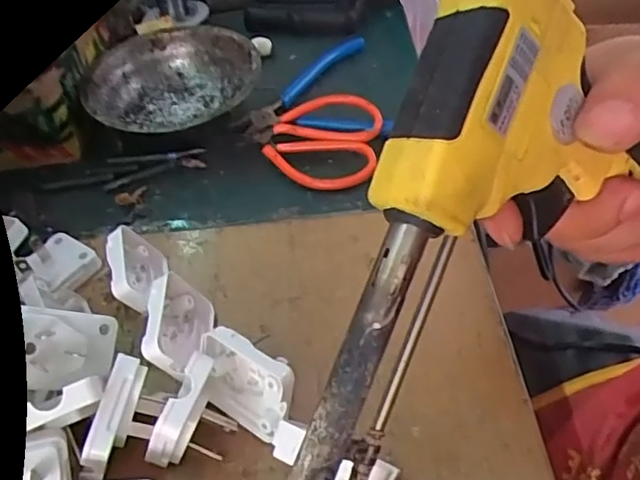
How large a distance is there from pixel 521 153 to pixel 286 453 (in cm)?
14.2

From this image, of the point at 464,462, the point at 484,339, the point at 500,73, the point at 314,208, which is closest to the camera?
the point at 500,73

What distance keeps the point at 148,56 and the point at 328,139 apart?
0.176 metres

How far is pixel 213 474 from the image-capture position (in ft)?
0.837

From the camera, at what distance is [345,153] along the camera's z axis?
15.44 inches

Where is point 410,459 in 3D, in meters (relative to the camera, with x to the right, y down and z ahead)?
(0.040, 0.096, 0.251)

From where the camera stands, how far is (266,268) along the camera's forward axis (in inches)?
13.16

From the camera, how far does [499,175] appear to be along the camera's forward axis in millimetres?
182

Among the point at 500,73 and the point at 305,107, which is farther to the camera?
the point at 305,107

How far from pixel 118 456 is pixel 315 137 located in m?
0.236

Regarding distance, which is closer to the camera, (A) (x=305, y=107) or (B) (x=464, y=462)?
(B) (x=464, y=462)

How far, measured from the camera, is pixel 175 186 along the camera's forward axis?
1.287 ft

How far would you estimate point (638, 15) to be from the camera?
1248 millimetres

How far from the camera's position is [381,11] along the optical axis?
0.514m

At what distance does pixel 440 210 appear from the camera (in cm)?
16.7

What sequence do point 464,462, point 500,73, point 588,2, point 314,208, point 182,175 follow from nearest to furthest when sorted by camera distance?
point 500,73 → point 464,462 → point 314,208 → point 182,175 → point 588,2

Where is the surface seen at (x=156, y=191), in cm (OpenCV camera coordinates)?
(-11.1, -3.3, 38.9)

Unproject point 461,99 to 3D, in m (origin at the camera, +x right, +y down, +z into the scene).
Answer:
(0.041, -0.041, 0.167)

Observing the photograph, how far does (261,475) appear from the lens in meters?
0.252

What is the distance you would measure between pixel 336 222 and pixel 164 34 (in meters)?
0.228

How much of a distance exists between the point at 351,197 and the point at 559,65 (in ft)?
0.630

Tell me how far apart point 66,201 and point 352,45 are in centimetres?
25.7

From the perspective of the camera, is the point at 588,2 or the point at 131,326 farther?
the point at 588,2
